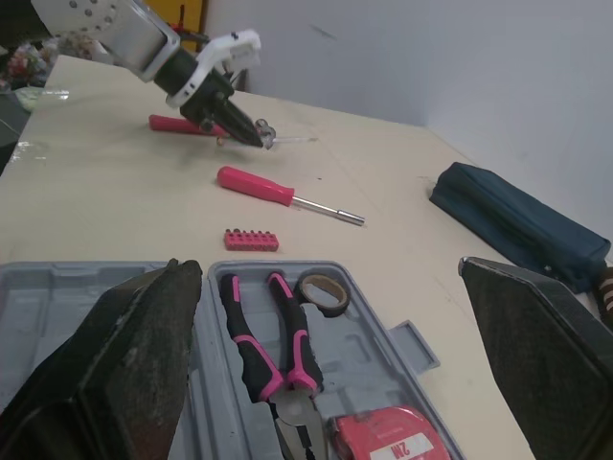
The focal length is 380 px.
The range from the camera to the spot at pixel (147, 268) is 25.2 centimeters.
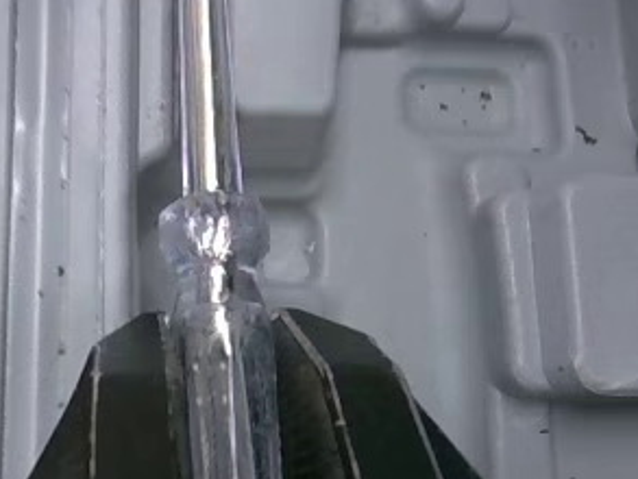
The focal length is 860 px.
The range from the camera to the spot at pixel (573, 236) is 12.5 centimeters.
